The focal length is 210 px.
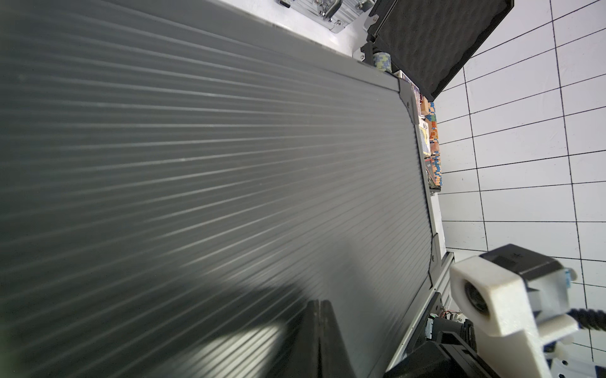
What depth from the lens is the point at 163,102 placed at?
0.208 ft

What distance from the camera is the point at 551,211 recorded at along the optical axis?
514 mm

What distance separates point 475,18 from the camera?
15.33 inches

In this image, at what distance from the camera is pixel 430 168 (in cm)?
48.9

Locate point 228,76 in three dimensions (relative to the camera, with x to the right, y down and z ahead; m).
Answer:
(-0.030, -0.039, 0.078)

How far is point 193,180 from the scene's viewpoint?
0.068 metres

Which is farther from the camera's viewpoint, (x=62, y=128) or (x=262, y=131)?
(x=262, y=131)

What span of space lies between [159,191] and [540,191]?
2.531ft

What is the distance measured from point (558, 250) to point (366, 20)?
664 millimetres

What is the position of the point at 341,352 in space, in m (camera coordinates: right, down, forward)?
(0.009, 0.046, 0.064)

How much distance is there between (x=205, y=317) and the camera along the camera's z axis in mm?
68

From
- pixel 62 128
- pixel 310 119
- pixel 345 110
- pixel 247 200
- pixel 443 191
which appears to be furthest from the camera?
pixel 443 191

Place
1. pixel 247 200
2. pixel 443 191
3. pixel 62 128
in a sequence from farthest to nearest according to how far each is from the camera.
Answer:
1. pixel 443 191
2. pixel 247 200
3. pixel 62 128

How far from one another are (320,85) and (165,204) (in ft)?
0.290

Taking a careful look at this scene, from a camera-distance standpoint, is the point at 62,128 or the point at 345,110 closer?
the point at 62,128

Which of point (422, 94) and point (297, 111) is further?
point (422, 94)

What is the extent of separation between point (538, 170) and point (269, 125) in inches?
28.66

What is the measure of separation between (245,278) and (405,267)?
132 mm

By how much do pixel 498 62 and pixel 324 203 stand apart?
0.738 metres

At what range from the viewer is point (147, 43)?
0.203 ft

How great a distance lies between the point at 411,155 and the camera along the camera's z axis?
0.198 metres

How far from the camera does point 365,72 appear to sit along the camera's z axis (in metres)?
0.150

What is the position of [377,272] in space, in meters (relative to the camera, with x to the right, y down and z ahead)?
(0.042, 0.049, 0.133)
